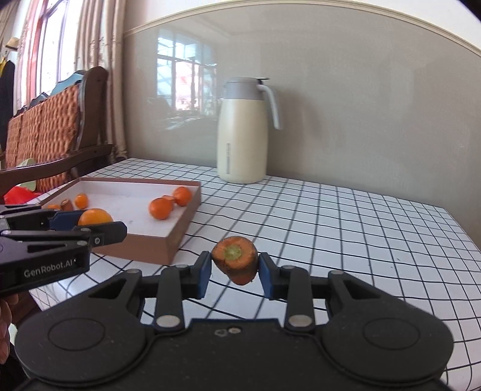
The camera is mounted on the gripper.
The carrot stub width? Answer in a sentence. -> I'd estimate 1.3 inches.
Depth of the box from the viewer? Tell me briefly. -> Approximately 12.4 inches.
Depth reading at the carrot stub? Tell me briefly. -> Around 5.3 inches.
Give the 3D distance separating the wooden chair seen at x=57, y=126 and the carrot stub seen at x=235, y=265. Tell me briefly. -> Around 40.6 inches, point to point.
